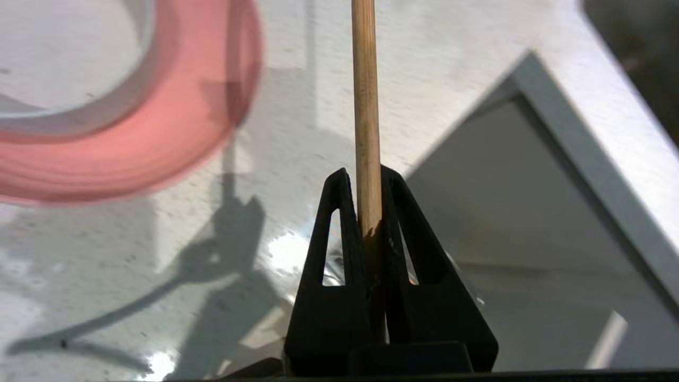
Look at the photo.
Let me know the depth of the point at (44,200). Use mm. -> around 190 mm
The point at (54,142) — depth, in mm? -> around 204 mm
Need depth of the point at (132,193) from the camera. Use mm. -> around 206 mm
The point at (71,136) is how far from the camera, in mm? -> around 207 mm
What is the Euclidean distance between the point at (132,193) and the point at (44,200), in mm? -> around 43 mm
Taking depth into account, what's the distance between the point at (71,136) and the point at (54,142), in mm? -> around 9 mm
